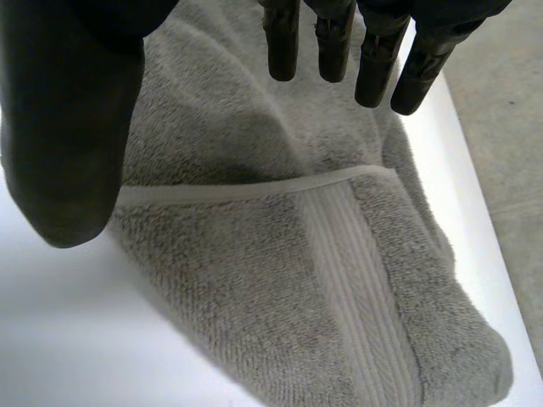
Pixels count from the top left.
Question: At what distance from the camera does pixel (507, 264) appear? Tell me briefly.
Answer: 597mm, roughly.

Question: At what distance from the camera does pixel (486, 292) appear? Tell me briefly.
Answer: 494mm, roughly.

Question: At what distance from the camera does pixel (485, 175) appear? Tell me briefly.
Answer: 671mm, roughly.

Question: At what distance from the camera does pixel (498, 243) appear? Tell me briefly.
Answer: 617mm, roughly.

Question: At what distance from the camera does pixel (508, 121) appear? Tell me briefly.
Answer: 668mm, roughly.

